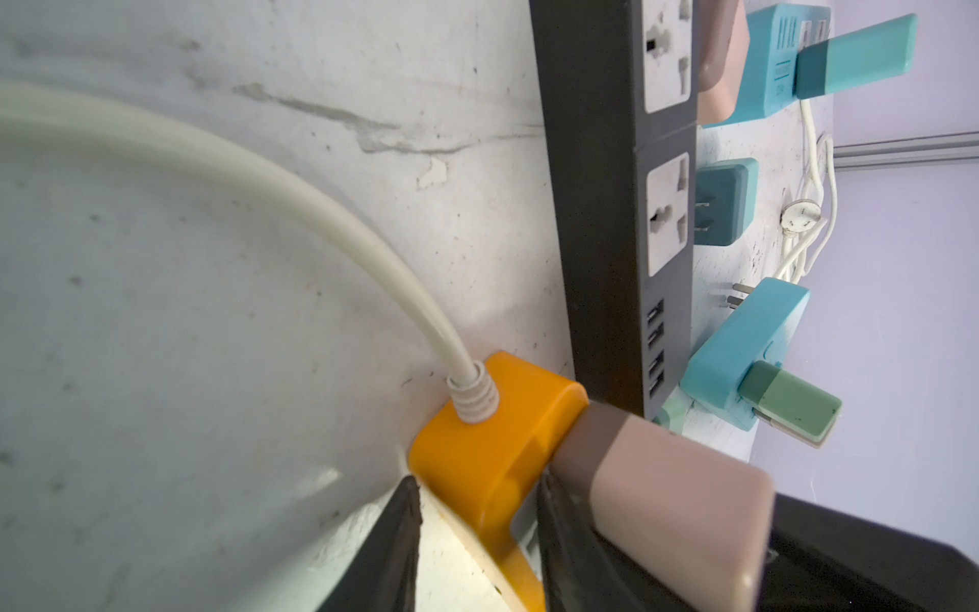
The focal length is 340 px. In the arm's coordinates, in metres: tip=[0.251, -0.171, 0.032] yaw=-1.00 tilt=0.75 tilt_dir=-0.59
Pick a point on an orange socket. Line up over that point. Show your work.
Orange socket: at (492, 440)
Spot straight below the gripper: (478, 500)
Error right in the image ~ 0.004 m
Error up in the image ~ 0.015 m
Image right, in the arm's axes = (cos(yaw), sin(yaw)) = (cos(-1.00), sin(-1.00)) = (0.540, -0.841)
Image up, in the arm's axes = (-sin(yaw), cos(yaw)) = (0.841, 0.540)
Move = error right * image right + error up * image up = 0.004 * (0.540, -0.841) + 0.015 * (0.841, 0.540) = (0.015, 0.005) m
Target = tip + move = (0.251, -0.171) + (0.015, 0.005) = (0.266, -0.166) m
Length of the move = sqrt(0.015**2 + 0.005**2) = 0.016 m
Lined up to begin with (within 0.02 m)? 0.016 < 0.02, so yes
